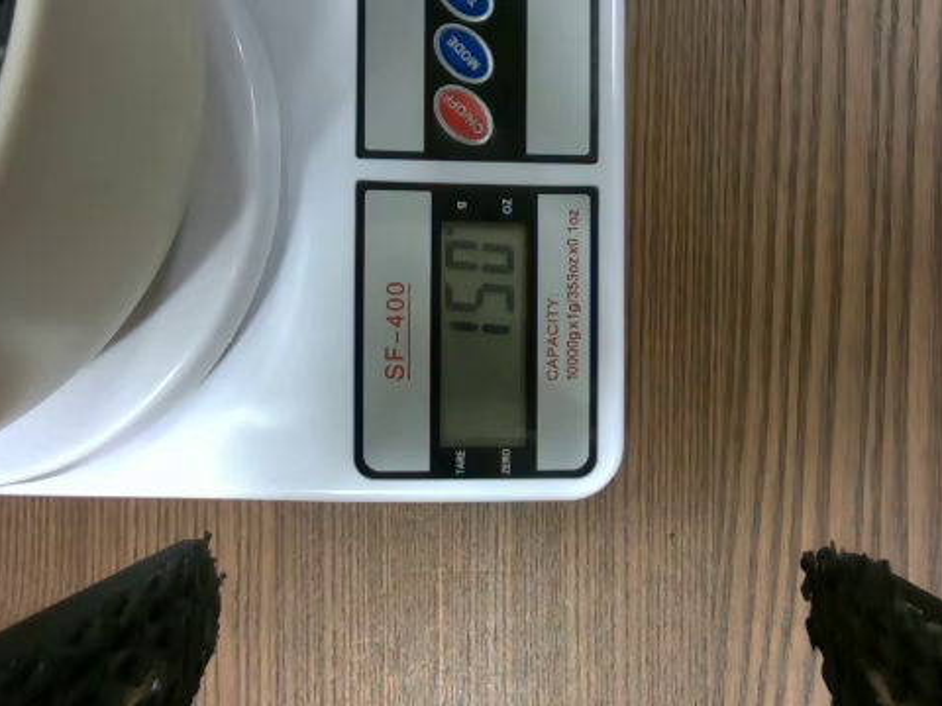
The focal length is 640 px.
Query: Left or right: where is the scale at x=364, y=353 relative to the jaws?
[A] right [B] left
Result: B
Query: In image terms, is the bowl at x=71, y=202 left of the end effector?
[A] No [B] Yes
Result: B
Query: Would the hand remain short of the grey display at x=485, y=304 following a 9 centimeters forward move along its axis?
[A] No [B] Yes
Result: A
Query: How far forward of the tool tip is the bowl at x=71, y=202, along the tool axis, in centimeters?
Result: 0.6 centimeters
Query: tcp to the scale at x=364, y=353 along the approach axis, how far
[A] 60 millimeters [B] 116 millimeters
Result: A
